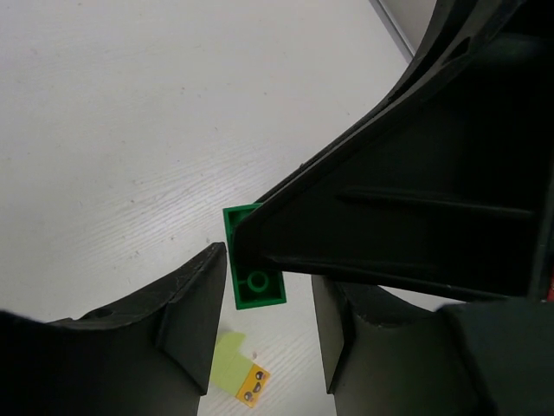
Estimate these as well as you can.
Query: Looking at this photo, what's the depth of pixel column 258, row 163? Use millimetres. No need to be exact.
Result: 396 millimeters
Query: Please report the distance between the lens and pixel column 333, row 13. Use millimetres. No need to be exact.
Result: 526 millimeters
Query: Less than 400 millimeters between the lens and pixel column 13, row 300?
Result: yes
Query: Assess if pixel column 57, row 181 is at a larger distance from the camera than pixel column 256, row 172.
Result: no
